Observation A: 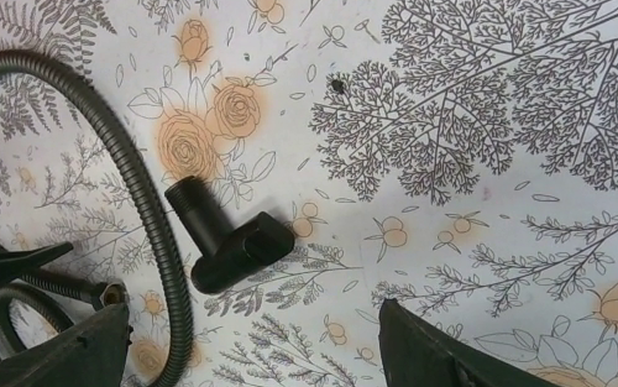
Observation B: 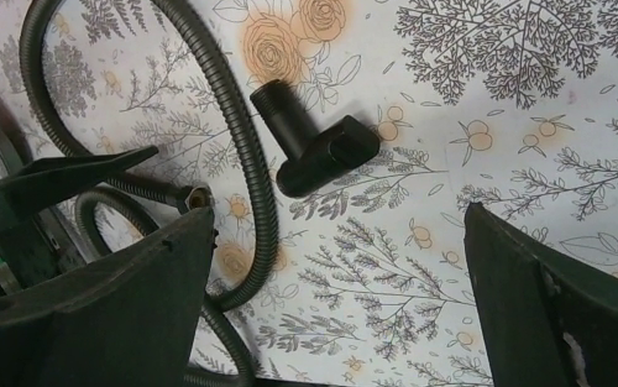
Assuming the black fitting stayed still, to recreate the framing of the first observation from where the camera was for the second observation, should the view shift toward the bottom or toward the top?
toward the top
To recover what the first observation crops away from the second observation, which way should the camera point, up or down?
down
